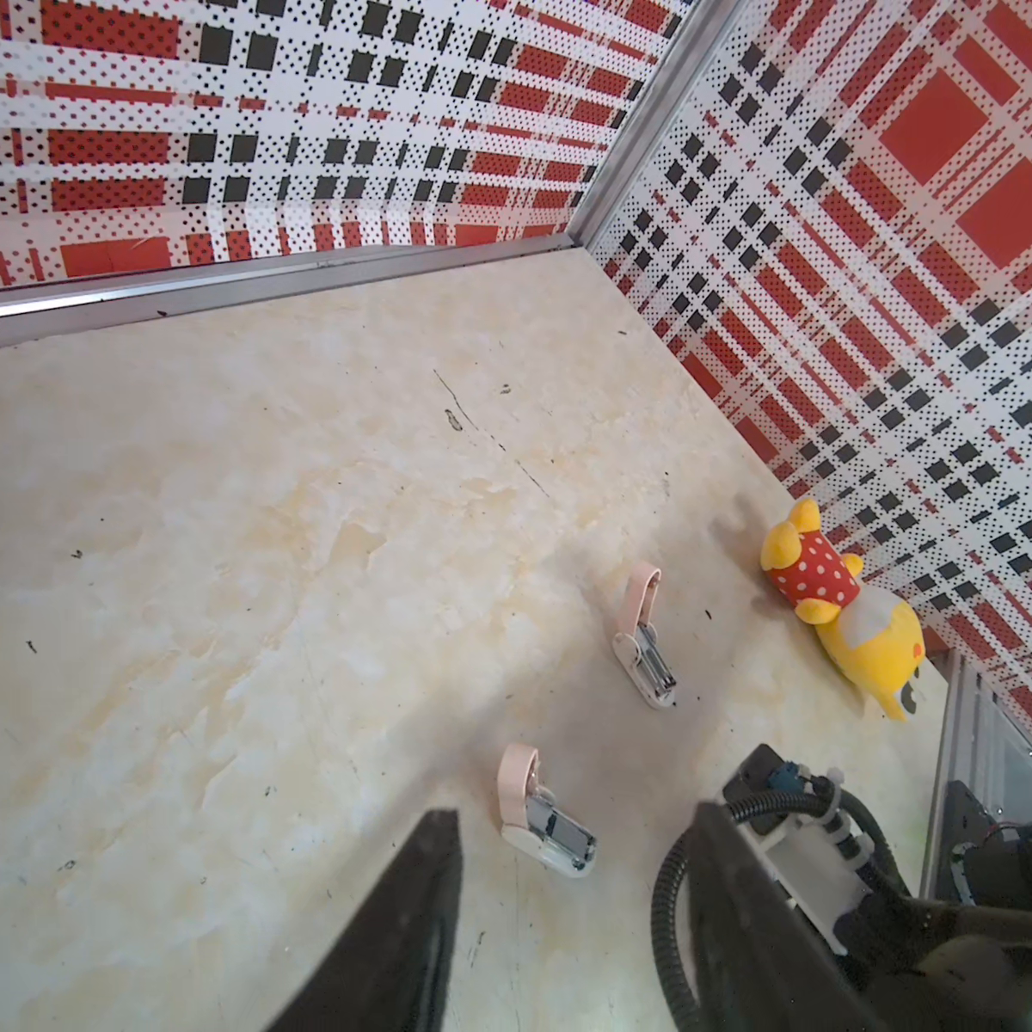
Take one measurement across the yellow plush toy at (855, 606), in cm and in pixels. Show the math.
Actual size ≈ 7.6 cm
Opposite edges: (820, 638), (878, 586)
Size in the image = √((878 − 820)² + (638 − 586)²) = 78 px
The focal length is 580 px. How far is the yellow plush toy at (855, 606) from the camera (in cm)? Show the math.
Depth = focal length × actual size / size in the image = 580 × 7.6 / 78 = 56.5 cm
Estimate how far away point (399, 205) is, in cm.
58.0
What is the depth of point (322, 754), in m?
0.319
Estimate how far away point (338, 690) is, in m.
0.339
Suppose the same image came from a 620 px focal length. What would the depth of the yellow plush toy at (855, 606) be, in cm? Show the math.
Depth = focal length × actual size / size in the image = 620 × 7.6 / 78 = 60.4 cm
